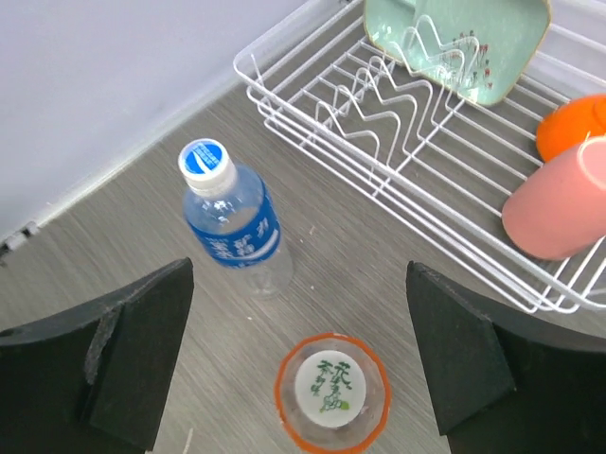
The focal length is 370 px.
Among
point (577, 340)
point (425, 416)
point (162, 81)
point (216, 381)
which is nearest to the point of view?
point (577, 340)

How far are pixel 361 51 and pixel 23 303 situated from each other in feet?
1.750

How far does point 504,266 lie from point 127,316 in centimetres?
38.1

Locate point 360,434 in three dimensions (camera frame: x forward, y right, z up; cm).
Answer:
(33.0, 5.0, -18.7)

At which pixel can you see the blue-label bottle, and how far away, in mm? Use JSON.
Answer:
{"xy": [234, 230], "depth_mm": 253}

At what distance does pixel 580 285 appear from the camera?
37.3cm

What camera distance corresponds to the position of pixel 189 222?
256 millimetres

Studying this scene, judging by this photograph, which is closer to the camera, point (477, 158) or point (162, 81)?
point (477, 158)

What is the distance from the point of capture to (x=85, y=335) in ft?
0.255

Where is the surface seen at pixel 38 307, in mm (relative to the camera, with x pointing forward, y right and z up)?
(413, -299, -92)

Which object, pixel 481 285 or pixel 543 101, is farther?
pixel 543 101

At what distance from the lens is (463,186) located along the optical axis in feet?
1.385

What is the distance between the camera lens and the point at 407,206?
1.377ft

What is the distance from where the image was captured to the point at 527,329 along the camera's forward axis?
0.080m

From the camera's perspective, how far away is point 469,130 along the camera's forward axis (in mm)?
453

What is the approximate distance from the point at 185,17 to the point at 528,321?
0.545m

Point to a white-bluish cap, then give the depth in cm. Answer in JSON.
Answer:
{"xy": [204, 159], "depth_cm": 22.0}

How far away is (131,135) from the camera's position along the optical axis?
54.8cm

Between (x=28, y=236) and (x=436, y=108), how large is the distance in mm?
547
